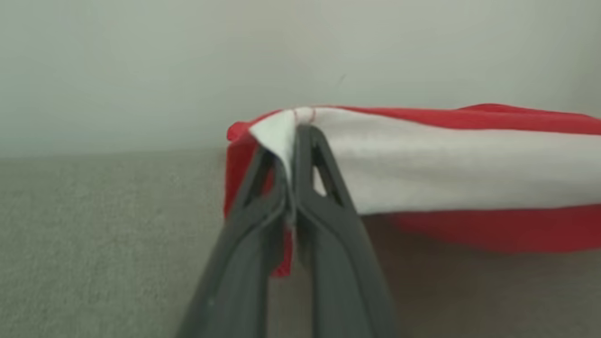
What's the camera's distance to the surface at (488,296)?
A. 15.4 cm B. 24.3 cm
B. 24.3 cm
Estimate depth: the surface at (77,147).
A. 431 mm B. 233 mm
A. 431 mm
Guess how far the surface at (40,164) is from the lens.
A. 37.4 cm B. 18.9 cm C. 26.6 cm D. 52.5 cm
C. 26.6 cm
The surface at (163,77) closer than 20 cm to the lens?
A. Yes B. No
B. No
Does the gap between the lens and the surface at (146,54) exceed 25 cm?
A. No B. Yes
B. Yes
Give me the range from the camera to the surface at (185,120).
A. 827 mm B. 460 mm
B. 460 mm
